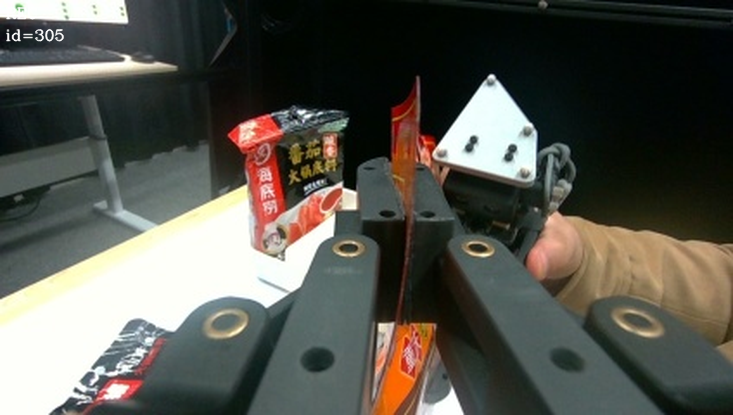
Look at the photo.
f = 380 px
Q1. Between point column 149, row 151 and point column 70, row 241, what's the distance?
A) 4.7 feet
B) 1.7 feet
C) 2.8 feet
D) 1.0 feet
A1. C) 2.8 feet

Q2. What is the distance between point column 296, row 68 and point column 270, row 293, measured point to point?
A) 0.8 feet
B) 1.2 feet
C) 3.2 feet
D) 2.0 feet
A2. C) 3.2 feet

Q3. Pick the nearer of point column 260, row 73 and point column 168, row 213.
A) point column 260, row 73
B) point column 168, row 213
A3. A) point column 260, row 73

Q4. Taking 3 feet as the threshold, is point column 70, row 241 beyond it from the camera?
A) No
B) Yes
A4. B) Yes

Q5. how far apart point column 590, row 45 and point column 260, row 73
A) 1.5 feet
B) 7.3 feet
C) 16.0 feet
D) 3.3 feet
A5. D) 3.3 feet

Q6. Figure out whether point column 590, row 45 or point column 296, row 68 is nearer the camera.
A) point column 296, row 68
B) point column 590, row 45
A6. B) point column 590, row 45

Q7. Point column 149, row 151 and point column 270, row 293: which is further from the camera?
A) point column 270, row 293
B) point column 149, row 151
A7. B) point column 149, row 151

